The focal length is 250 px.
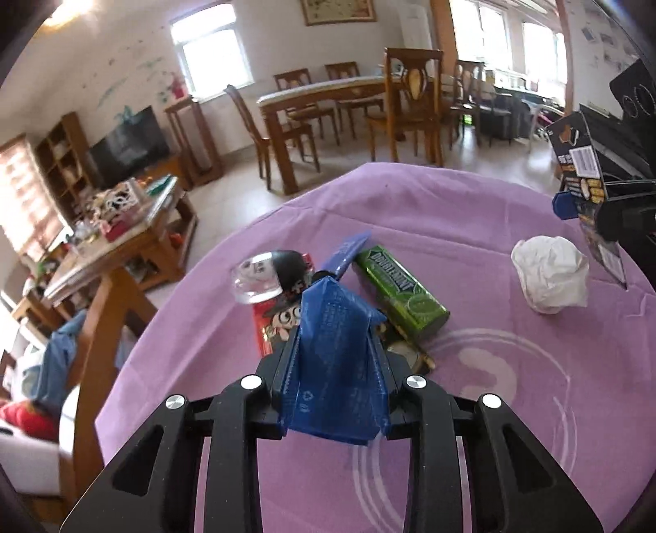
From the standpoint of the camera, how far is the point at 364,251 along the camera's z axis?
21.4 centimetres

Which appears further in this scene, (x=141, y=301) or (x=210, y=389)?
(x=141, y=301)

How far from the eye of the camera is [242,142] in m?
2.752

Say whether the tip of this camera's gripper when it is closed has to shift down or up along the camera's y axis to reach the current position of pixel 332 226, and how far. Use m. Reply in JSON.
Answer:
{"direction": "up", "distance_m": 0.092}

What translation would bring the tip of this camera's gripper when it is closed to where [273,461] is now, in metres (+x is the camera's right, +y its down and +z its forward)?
(-0.036, 0.090, 0.002)

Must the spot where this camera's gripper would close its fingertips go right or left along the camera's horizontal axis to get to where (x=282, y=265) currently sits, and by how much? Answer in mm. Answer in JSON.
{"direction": "left", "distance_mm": 32}

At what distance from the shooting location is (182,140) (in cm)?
227.7

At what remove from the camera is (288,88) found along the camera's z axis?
2.349 metres

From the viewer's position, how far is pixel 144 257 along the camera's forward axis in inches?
49.64

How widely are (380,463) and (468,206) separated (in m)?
0.288

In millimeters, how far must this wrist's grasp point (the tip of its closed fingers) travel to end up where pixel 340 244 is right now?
154

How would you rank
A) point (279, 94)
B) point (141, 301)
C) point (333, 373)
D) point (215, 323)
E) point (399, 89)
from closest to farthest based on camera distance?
point (333, 373) → point (215, 323) → point (141, 301) → point (399, 89) → point (279, 94)

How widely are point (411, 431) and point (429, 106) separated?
2.006m

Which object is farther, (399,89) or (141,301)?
(399,89)

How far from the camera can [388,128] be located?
1.491 metres

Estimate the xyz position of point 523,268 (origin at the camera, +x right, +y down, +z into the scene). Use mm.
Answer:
(158, -5, 159)

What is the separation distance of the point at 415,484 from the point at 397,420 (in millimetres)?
25

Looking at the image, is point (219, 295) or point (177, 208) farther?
point (177, 208)

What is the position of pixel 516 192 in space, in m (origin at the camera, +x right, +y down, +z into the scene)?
(0.270, -0.118, 0.273)

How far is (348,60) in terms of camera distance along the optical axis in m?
2.318

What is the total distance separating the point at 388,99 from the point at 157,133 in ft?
8.578

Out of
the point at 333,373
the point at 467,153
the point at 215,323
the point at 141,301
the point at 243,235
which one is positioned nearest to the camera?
the point at 333,373

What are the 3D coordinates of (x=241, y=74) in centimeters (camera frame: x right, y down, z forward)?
(-106.2, -245.0, 223.0)

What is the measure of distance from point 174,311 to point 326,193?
249 millimetres

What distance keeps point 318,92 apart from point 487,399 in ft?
6.085

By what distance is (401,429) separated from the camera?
0.065m

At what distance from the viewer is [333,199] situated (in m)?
0.331
